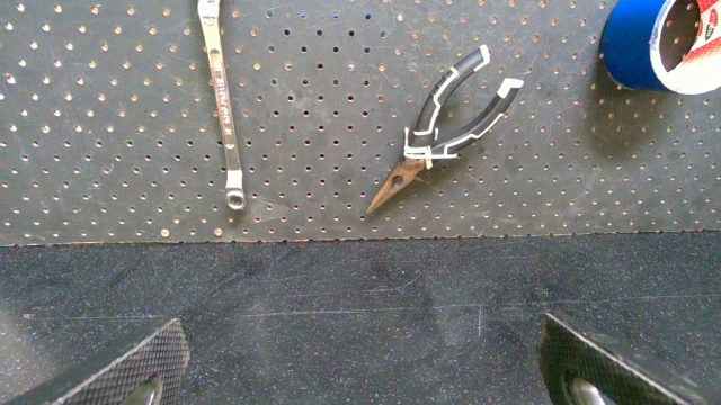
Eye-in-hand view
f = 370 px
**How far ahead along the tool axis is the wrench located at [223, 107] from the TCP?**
roughly 0.224 meters

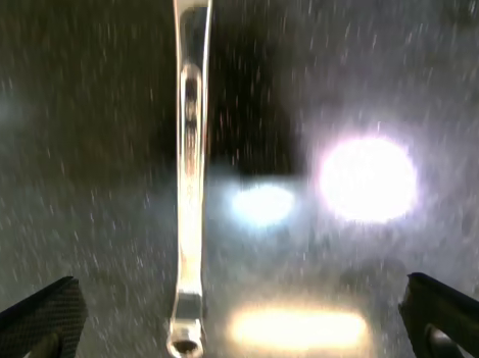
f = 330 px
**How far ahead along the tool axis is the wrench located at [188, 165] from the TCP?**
roughly 0.060 meters

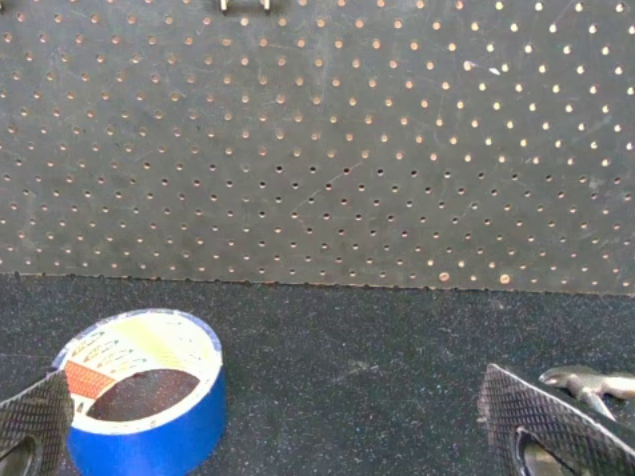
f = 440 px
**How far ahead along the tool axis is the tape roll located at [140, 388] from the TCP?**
roughly 0.130 meters

